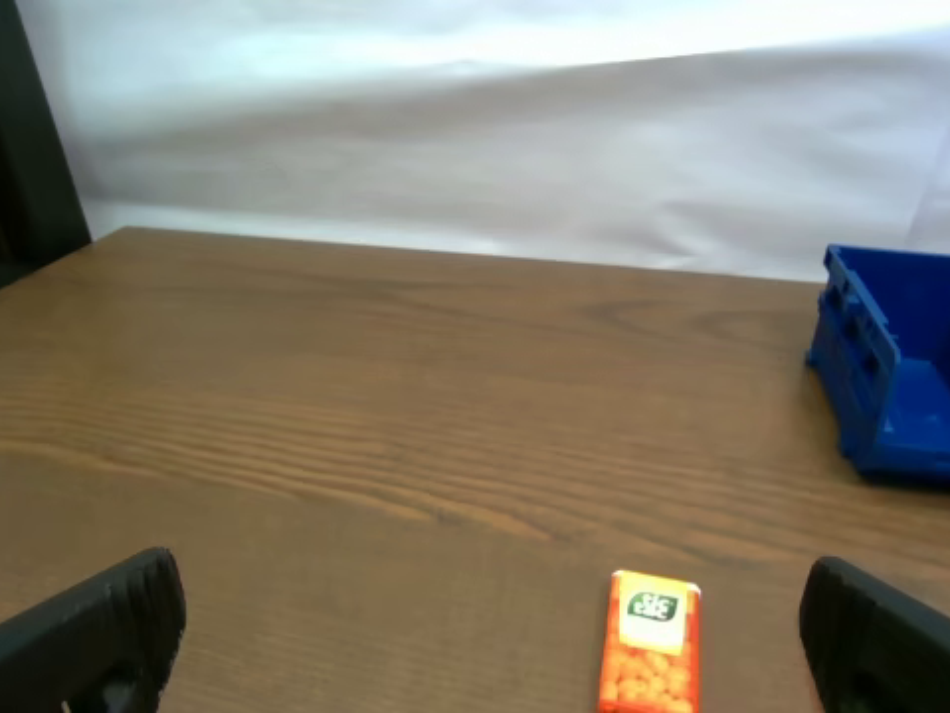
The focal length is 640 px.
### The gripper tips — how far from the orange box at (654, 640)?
193 mm.

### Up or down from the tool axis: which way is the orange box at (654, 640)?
Down.

